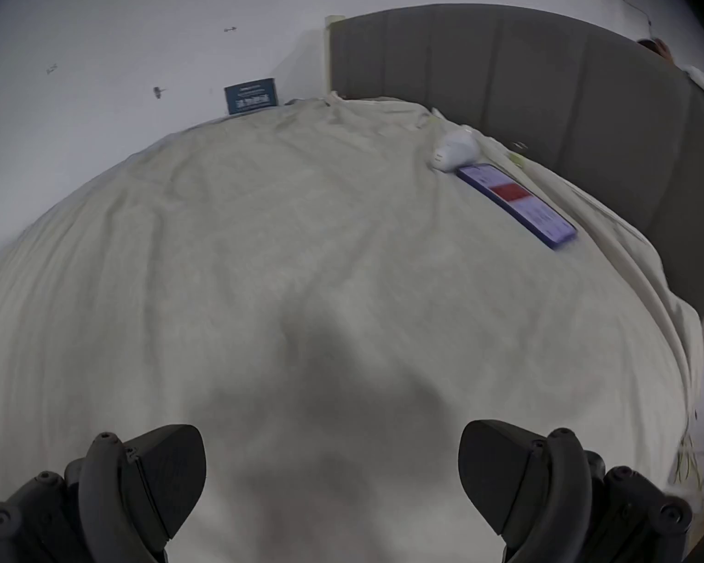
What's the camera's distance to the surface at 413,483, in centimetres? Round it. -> 10 cm
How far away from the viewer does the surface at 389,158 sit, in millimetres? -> 331 mm
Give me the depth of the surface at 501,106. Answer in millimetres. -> 334 mm
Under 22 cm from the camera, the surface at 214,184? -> no
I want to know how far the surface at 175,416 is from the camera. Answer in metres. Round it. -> 0.12 m
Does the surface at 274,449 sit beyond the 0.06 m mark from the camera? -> yes
